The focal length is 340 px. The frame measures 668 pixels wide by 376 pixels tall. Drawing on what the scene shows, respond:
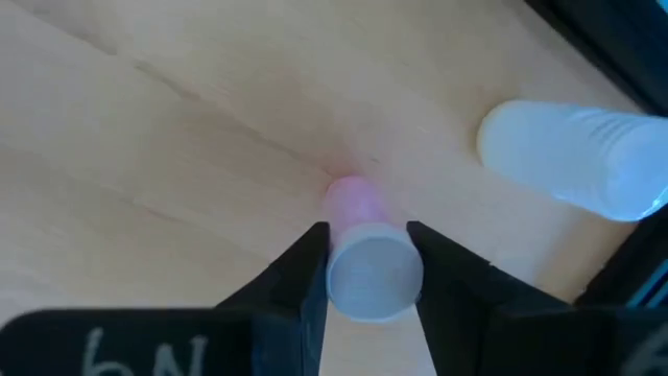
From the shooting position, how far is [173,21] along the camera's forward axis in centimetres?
11.8

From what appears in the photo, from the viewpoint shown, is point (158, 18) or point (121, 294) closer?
point (158, 18)

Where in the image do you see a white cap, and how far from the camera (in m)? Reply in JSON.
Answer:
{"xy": [371, 274], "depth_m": 0.085}

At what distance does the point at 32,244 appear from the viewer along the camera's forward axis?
129 millimetres

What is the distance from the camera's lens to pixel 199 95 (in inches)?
5.00

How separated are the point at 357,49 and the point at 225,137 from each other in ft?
0.208

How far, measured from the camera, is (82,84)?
117 mm

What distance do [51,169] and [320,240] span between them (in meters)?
0.108

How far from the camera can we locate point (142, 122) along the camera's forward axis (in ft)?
0.411

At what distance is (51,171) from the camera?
0.123 meters

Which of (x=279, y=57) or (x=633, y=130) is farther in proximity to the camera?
(x=279, y=57)

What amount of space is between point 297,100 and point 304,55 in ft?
0.057

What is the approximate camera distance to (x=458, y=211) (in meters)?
0.168

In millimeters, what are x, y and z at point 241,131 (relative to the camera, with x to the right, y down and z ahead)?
(-36, -22, 134)

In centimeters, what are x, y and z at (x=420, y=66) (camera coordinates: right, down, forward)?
(3.7, -5.0, 14.2)

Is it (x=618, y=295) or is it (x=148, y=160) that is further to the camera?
(x=618, y=295)

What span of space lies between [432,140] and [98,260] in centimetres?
15.2

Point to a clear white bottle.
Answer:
[569, 157]

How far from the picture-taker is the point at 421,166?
0.156 meters
